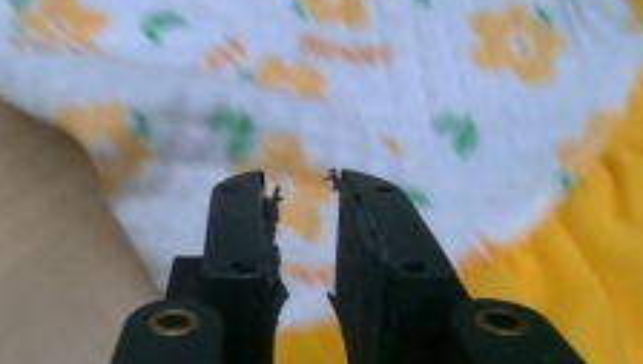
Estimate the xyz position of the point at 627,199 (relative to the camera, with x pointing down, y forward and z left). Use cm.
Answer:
(0.5, 18.7, -8.5)

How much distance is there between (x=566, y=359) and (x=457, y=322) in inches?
0.46

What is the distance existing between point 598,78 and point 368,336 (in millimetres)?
154

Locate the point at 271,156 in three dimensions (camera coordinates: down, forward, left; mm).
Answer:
(-7, 177, 15)

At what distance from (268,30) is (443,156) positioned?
71 millimetres

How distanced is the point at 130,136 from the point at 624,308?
13.9cm

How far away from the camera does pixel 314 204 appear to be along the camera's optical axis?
172 mm

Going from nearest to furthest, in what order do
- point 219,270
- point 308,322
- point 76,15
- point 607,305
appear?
1. point 219,270
2. point 308,322
3. point 607,305
4. point 76,15

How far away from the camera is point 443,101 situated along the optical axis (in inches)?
7.80

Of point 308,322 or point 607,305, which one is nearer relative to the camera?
point 308,322

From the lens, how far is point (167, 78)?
0.173 metres

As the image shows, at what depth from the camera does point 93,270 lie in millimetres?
168

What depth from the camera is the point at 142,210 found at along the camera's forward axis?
0.168 meters

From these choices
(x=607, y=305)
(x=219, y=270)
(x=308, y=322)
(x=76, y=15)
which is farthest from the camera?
(x=76, y=15)

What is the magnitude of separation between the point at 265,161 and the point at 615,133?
0.346ft

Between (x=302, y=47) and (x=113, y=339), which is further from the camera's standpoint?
(x=302, y=47)

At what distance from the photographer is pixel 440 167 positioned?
18.7cm

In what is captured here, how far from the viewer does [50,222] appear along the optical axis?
0.174m

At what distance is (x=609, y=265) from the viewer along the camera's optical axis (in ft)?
0.586

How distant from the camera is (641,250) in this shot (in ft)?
0.589

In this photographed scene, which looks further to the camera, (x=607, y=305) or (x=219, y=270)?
(x=607, y=305)

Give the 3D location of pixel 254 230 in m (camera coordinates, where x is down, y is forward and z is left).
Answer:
(0.007, 0.088, 0.010)
